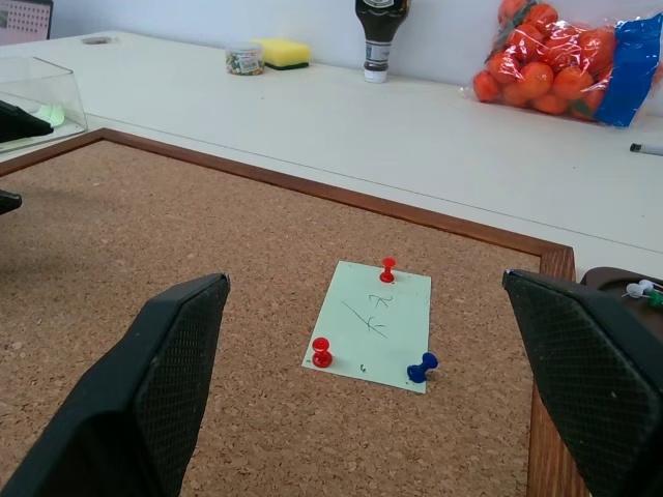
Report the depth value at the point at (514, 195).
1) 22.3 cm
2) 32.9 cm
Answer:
2
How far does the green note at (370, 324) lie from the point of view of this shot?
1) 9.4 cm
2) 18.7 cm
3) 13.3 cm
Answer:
2
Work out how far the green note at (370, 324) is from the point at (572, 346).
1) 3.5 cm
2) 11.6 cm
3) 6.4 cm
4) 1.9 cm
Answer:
2
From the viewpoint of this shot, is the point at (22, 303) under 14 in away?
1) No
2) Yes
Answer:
2
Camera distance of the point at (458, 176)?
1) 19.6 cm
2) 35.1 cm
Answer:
2
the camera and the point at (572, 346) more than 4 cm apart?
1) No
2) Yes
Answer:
2
